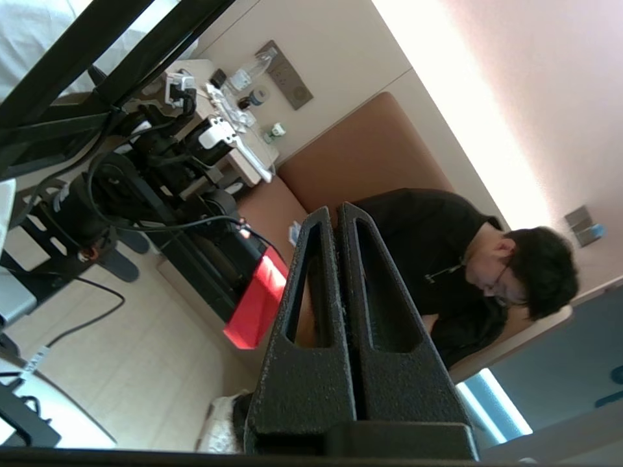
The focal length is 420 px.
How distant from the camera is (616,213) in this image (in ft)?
5.787

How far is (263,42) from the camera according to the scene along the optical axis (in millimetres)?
1634

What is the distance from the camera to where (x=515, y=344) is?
1592 mm

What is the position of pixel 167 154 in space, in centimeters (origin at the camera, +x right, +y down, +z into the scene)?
(-19.7, -10.8, 57.2)

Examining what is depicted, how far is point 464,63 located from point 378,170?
1.673 feet

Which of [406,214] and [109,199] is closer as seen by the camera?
[109,199]

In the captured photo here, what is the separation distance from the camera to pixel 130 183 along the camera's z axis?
1.876 feet

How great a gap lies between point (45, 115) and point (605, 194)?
2.025 meters

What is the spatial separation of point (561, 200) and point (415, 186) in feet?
2.023

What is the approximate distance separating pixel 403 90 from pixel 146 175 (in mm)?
1301

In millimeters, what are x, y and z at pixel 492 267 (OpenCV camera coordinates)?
(544, 103, 1287)

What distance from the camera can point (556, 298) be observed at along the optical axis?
1.207 m

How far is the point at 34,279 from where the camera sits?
59.0 centimetres

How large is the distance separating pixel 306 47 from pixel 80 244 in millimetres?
1280

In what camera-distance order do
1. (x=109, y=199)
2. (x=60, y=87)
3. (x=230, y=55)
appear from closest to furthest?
1. (x=60, y=87)
2. (x=109, y=199)
3. (x=230, y=55)

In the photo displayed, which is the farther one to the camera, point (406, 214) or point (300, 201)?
point (300, 201)

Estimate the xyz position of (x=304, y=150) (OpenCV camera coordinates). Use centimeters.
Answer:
(-3.3, -34.2, 175.9)

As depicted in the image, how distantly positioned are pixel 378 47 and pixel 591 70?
0.785m

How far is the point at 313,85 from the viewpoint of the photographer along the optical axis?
5.473 feet

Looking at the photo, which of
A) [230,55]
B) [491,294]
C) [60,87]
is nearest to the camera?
[60,87]

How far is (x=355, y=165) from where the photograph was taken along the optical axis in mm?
1748

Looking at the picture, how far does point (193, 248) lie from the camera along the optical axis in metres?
0.588

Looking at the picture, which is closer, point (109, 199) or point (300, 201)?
point (109, 199)
